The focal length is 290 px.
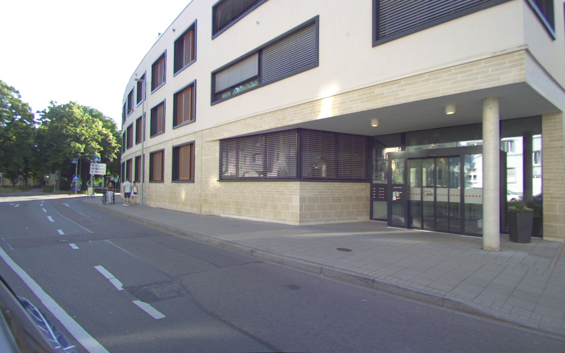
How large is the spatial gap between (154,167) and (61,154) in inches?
1635

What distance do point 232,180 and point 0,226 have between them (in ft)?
35.2

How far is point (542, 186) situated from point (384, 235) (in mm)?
4539

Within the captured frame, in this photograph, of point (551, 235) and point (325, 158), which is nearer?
point (551, 235)

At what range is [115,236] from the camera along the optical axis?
1130cm

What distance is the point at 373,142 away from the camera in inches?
438

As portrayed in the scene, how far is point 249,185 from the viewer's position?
463 inches

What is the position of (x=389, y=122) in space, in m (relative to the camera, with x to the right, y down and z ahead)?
(2.93, -1.36, 7.72)

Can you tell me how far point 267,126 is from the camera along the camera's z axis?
10.3 metres

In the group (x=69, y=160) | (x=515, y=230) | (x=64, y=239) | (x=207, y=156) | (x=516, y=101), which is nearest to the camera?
(x=516, y=101)

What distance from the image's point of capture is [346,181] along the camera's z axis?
439 inches

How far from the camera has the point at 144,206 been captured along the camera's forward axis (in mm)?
20567

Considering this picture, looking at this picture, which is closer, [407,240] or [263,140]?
[407,240]

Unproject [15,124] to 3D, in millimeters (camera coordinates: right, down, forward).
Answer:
(-41569, -7890, 46448)

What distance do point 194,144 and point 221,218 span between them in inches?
159

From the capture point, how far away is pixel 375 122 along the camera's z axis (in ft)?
25.7

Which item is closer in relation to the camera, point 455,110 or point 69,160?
point 455,110

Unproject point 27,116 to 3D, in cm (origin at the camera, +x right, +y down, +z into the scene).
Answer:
(-3929, -906, 4606)

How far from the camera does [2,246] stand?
860cm

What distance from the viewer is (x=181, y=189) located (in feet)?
50.2

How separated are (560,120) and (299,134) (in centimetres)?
684

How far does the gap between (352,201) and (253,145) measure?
4.42m

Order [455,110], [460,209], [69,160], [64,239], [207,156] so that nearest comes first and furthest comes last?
[455,110] < [460,209] < [64,239] < [207,156] < [69,160]
